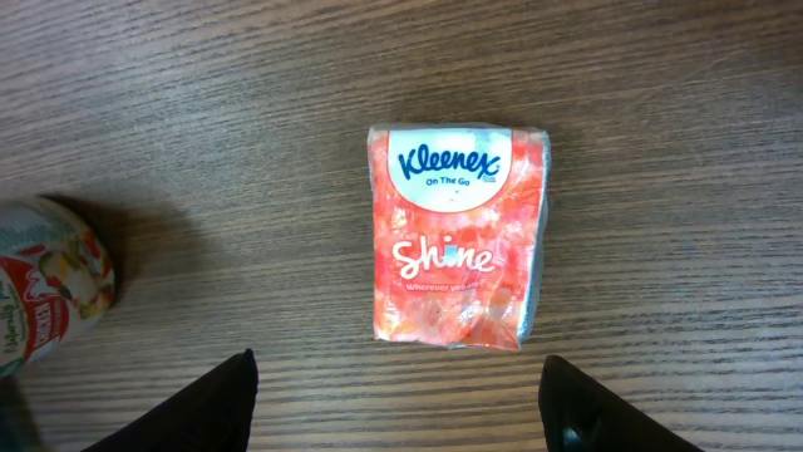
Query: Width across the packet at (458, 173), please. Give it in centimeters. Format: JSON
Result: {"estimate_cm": 5.2}
